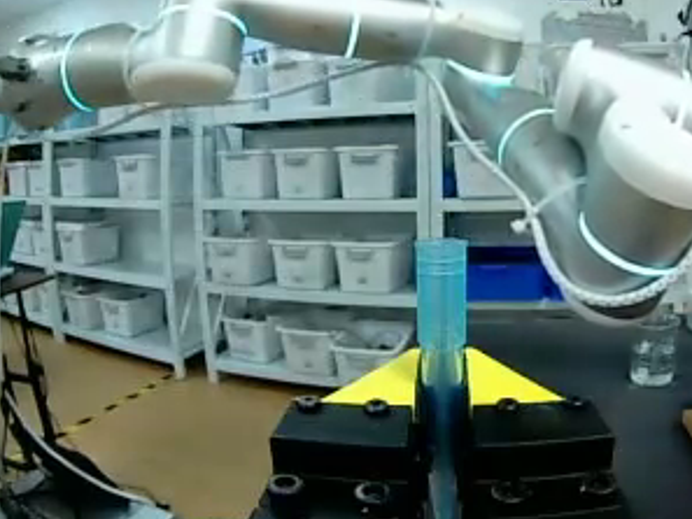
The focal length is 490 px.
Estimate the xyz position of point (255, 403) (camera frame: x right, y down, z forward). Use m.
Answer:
(-0.455, 0.700, 2.288)

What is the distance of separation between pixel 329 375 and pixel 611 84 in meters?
2.062

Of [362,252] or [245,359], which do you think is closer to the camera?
[362,252]

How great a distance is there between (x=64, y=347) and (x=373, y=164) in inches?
96.47

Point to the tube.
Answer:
[436, 333]

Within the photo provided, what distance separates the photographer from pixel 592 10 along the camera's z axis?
2104 mm

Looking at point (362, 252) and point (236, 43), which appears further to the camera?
point (362, 252)

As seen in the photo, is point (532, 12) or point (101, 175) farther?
point (101, 175)

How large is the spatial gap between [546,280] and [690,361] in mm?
1344

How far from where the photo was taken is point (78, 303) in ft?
9.650

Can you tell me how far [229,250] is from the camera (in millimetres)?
2384

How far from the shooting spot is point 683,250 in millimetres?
329

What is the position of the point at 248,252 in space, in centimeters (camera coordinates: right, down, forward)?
(-47.3, -2.4, 234.5)

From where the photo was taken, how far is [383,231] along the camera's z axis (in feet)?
8.468

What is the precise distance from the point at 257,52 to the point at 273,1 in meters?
2.403

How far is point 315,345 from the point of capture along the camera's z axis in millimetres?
2272

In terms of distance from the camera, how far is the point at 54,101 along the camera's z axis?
0.638 meters

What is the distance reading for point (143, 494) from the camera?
58.01 inches
